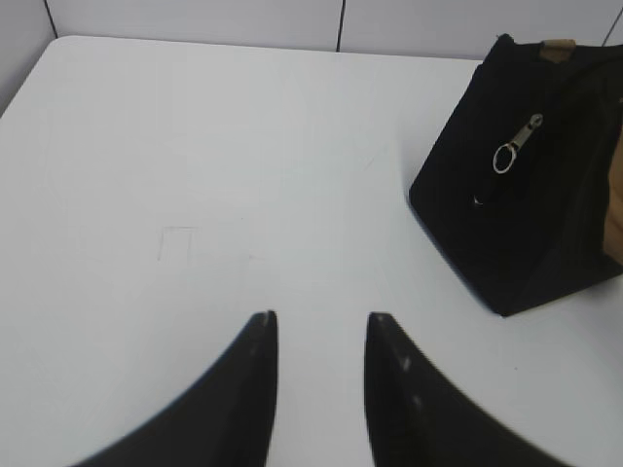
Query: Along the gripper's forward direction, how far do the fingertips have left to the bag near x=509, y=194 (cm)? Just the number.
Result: 22.6
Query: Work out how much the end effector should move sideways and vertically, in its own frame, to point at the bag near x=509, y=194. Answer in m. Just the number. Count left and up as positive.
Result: [-0.135, -0.030]
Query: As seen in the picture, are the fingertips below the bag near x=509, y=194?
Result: yes
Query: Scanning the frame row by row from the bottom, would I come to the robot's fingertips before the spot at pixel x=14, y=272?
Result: yes
